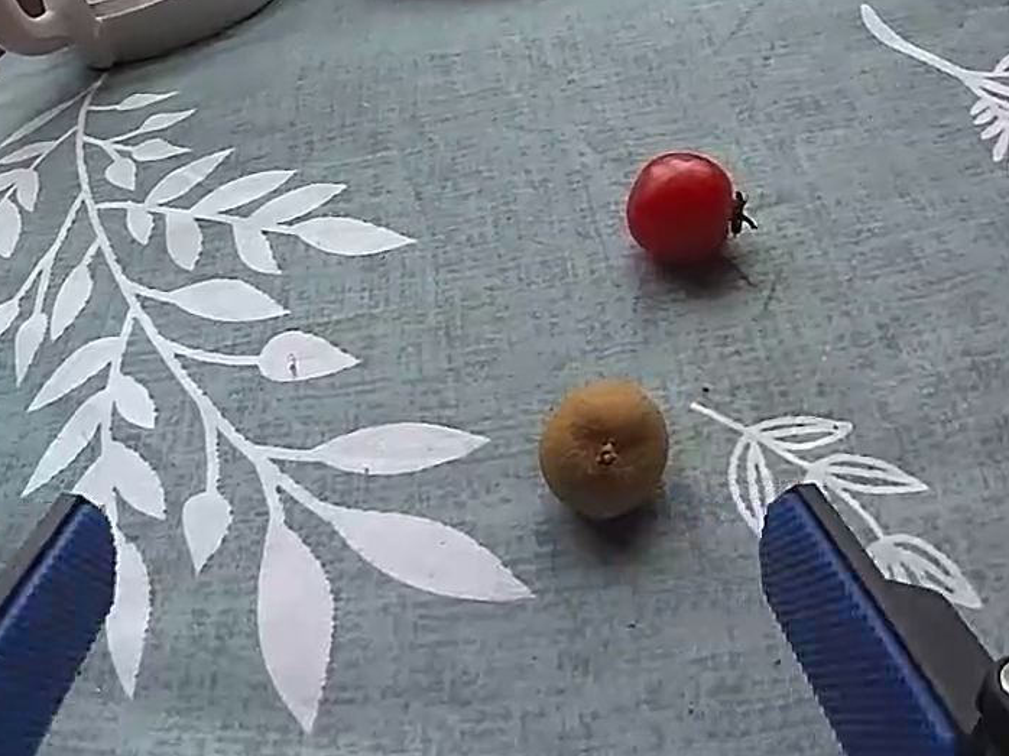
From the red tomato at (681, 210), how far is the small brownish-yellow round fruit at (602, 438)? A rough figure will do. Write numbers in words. Seventy-five millimetres
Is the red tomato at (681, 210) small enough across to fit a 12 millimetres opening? No
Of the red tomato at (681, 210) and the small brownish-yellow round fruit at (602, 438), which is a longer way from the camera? The red tomato
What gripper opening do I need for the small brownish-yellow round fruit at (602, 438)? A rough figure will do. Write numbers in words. Twenty-seven millimetres
